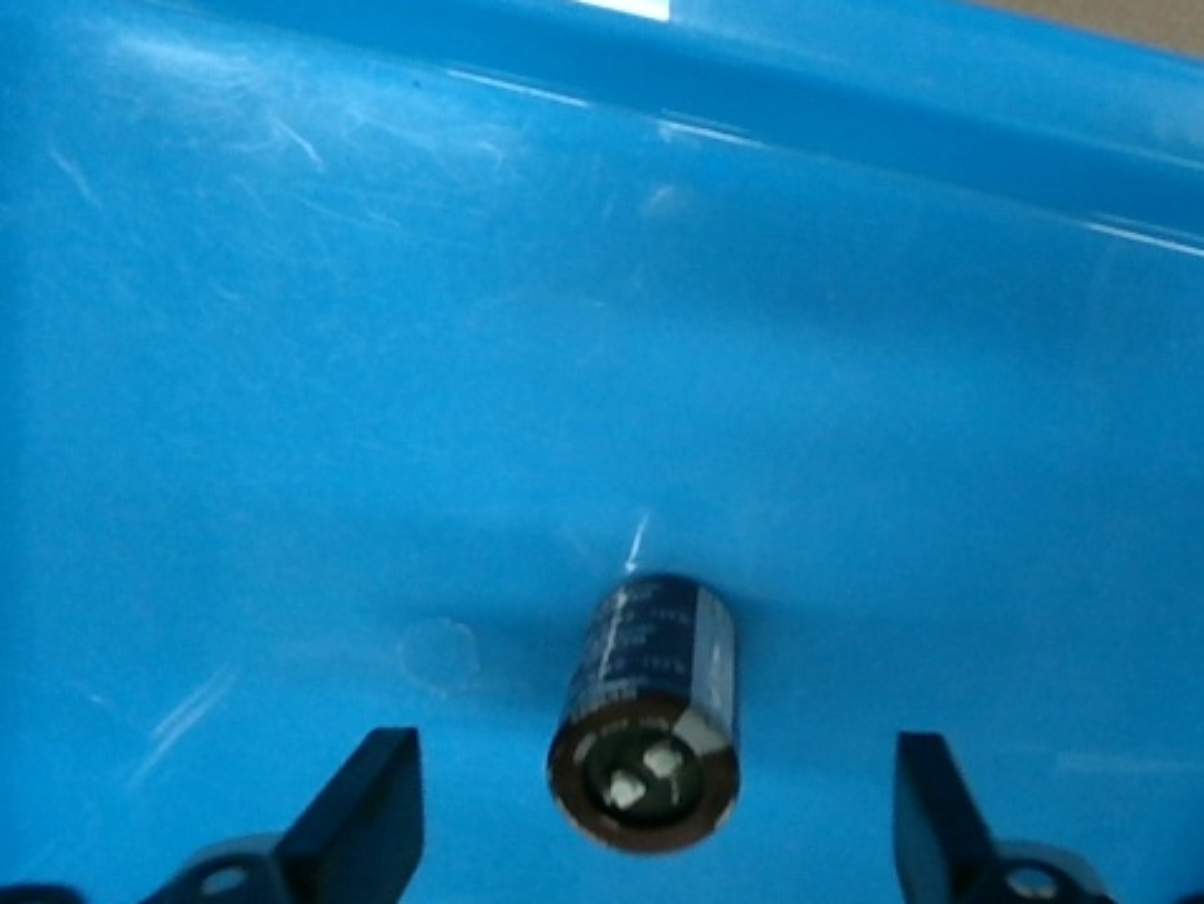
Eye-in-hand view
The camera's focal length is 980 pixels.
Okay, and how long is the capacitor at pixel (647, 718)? 0.049 meters
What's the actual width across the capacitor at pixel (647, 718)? 0.028 meters
